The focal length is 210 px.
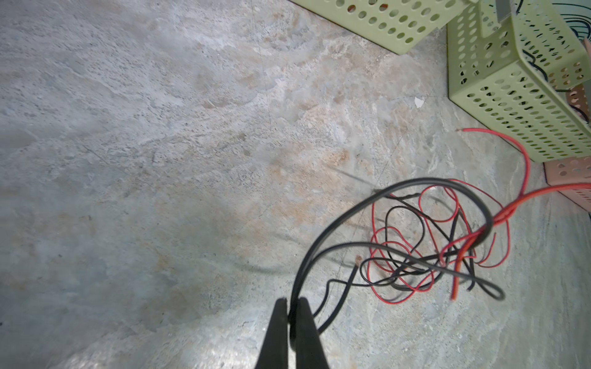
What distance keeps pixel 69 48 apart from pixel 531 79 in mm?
457

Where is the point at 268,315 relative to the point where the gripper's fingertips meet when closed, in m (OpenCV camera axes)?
(-0.016, 0.037, 0.061)

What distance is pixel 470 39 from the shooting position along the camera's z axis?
30.3 centimetres

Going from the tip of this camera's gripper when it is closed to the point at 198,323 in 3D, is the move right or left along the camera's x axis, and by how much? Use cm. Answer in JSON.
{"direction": "left", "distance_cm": 6.0}

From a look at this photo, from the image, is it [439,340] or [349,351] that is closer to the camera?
[349,351]

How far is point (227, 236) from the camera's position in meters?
0.154

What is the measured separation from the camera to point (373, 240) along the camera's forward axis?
0.208 metres

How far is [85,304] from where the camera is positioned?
0.117 metres

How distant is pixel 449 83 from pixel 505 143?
0.162 m

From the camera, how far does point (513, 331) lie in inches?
10.76

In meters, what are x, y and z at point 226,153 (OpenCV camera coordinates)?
(-0.051, -0.027, 0.165)

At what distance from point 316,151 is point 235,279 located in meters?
0.125

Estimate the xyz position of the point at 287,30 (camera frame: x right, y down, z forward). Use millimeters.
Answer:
(-4, -154, 213)

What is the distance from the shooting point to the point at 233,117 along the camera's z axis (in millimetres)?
173

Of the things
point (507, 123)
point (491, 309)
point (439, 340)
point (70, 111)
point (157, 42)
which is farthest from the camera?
point (507, 123)

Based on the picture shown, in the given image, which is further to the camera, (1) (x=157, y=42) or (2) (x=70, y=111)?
(1) (x=157, y=42)

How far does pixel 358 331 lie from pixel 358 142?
0.170 meters

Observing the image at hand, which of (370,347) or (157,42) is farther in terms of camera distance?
(370,347)

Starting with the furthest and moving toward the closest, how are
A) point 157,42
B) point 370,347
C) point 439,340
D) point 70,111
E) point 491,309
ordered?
1. point 491,309
2. point 439,340
3. point 370,347
4. point 157,42
5. point 70,111

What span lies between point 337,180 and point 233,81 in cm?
12.6

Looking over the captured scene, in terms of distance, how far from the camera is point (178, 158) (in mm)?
150

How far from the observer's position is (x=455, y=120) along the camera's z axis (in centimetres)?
31.2

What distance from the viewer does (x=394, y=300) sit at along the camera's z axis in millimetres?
204

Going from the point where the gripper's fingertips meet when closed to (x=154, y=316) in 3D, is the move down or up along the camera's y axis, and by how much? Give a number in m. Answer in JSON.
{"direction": "down", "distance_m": 0.022}

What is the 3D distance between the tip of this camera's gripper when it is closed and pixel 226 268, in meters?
0.072

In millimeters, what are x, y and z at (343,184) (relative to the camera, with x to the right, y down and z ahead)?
(51, -5, 205)

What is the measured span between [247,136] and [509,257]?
40.1 centimetres
